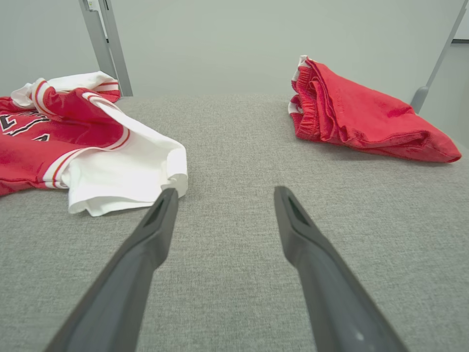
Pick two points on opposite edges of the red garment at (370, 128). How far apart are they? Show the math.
True span ≈ 16.6 cm
Edge pixels: (296, 94), (442, 162)
Apparent span = √((442 − 296)² + (162 − 94)²) = 161 px
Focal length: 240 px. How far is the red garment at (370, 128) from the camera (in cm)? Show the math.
Distance from the camera = focal length × true span / apparent span = 240 × 16.6 / 161 = 24.7 cm
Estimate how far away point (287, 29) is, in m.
0.644
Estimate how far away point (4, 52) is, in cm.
64.1
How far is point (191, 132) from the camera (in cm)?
29.2
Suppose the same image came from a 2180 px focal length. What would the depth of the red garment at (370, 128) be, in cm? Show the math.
Distance from the camera = focal length × true span / apparent span = 2180 × 16.6 / 161 = 224.8 cm
